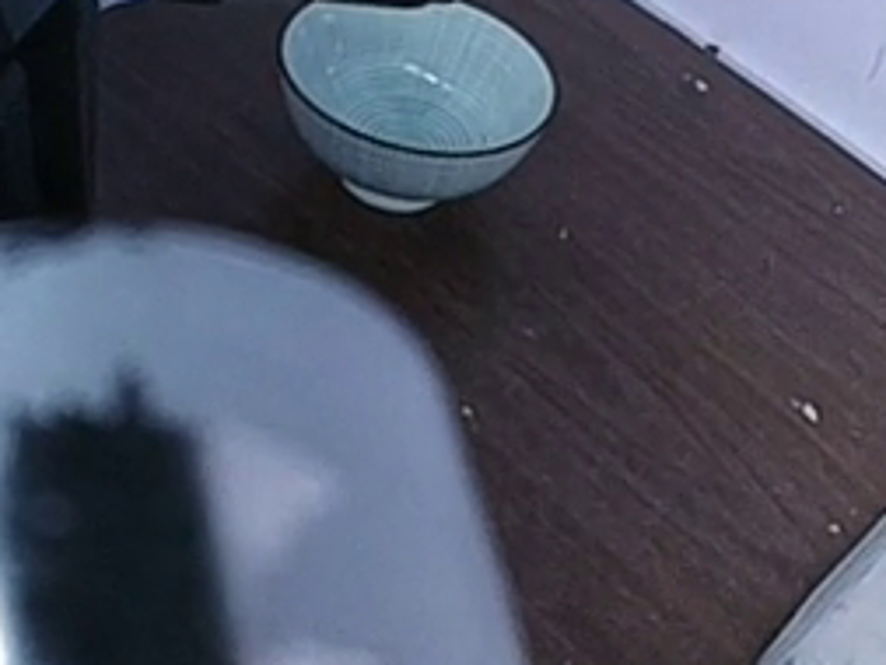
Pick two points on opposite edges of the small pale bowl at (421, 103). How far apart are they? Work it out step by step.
Actual span ≈ 10.4 cm
Edge pixels: (292, 108), (551, 108)
Span in pixels = 551 - 292 = 259 px
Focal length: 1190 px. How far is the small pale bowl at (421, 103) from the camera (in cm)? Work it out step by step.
Distance from the camera = focal length * actual span / span in pixels = 1190 * 10.4 / 259 = 47.8 cm
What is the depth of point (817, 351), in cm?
45.6
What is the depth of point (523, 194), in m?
0.51
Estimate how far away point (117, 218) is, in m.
0.46
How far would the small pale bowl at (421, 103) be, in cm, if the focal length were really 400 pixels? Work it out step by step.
Distance from the camera = focal length * actual span / span in pixels = 400 * 10.4 / 259 = 16.1 cm
